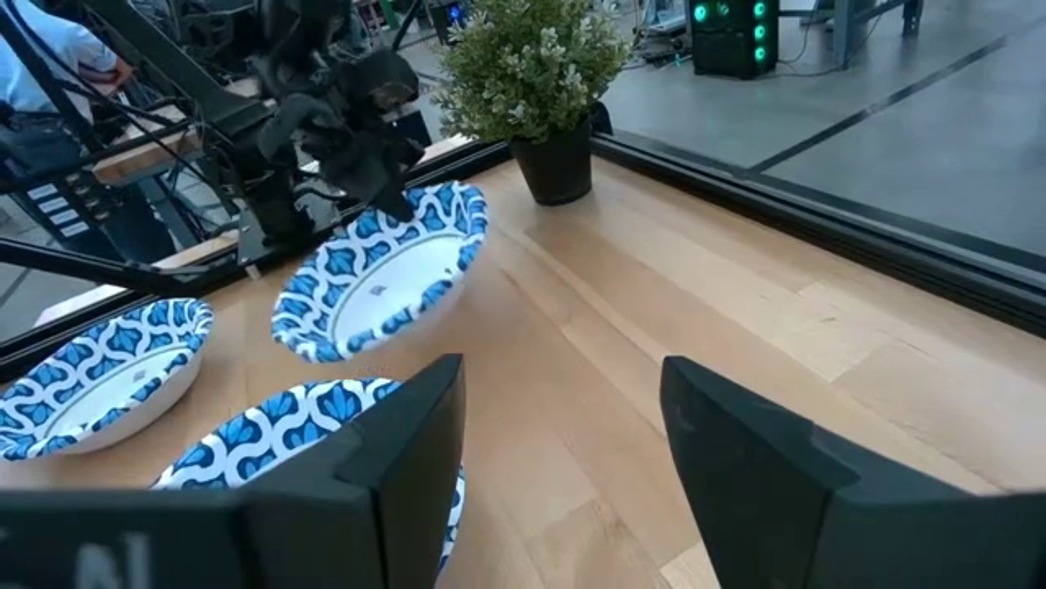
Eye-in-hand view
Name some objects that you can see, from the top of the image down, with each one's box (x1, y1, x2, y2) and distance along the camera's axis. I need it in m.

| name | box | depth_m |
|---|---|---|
| potted plant | [435, 0, 629, 206] | 0.444 |
| black computer tower | [686, 0, 780, 79] | 3.387 |

